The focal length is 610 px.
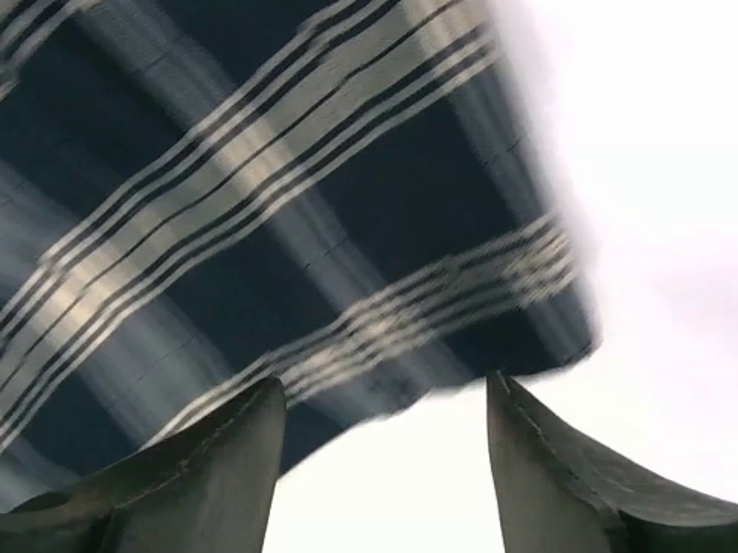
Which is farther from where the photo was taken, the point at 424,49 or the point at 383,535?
the point at 383,535

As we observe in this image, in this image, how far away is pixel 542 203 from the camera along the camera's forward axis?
0.700 ft

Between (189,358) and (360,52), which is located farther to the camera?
(189,358)

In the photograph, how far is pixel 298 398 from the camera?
10.58 inches

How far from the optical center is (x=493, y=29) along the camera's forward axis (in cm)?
19.4

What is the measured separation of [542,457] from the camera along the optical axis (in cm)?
8.9

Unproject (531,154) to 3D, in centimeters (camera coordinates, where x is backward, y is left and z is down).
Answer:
(-20.7, -5.7, -4.2)

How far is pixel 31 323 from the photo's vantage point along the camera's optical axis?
276 millimetres

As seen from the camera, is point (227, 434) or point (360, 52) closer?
point (227, 434)

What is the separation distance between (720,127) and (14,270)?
11.01 inches

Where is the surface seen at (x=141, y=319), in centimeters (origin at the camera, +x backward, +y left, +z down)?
(-26.6, 9.8, 1.9)

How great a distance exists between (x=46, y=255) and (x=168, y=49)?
0.106m

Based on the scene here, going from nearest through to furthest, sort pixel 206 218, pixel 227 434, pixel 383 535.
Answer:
1. pixel 227 434
2. pixel 206 218
3. pixel 383 535

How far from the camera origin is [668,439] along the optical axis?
0.246 meters

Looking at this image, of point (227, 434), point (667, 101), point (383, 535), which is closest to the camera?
point (227, 434)

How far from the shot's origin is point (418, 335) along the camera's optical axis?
0.803 feet

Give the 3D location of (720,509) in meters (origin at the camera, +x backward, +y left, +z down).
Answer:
(-0.064, -0.040, 0.027)

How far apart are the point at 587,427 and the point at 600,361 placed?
0.111 feet

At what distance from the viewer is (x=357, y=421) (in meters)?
0.270

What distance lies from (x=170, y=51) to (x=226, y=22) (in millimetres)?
23

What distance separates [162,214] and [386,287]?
92 millimetres

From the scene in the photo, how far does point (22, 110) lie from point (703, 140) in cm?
24.2

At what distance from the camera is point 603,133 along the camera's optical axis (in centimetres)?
19.9
